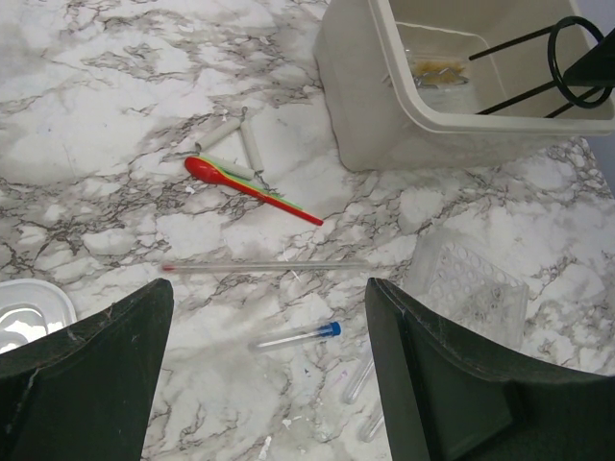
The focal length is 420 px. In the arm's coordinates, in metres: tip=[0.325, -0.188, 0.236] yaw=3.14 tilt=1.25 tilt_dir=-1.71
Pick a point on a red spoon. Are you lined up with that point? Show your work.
Red spoon: pixel (204, 170)
Going straight down, the gripper lands at: (177, 344)
Error right in the image ≈ 0.008 m
Error up in the image ≈ 0.154 m
Image right, in the arm's axes = (cos(yaw), sin(yaw)) = (cos(3.14), sin(3.14)) = (-1.000, 0.002)
Image up, in the arm's axes = (-sin(yaw), cos(yaw)) = (-0.002, -1.000)
Move = error right × image right + error up × image up = 0.008 × (-1.000, 0.002) + 0.154 × (-0.002, -1.000) = (-0.008, -0.154) m
Target = tip + move = (0.325, -0.188) + (-0.008, -0.154) = (0.317, -0.342) m
Length of the move = √((-0.008)² + (-0.154)²) = 0.154 m
Lined up (within 0.02 m)? 0.154 ≥ 0.02, so no
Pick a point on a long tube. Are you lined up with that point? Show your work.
Long tube: pixel (258, 266)
Going straight down, the gripper lands at: (177, 344)
Error right in the image ≈ 0.065 m
Error up in the image ≈ 0.071 m
Image right, in the arm's axes = (cos(yaw), sin(yaw)) = (cos(3.14), sin(3.14)) = (-1.000, 0.002)
Image up, in the arm's axes = (-sin(yaw), cos(yaw)) = (-0.002, -1.000)
Move = error right × image right + error up × image up = 0.065 × (-1.000, 0.002) + 0.071 × (-0.002, -1.000) = (-0.065, -0.071) m
Target = tip + move = (0.325, -0.188) + (-0.065, -0.071) = (0.260, -0.259) m
Length of the move = √((-0.065)² + (-0.071)²) = 0.096 m
Lined up (within 0.02 m)? 0.096 ≥ 0.02, so no
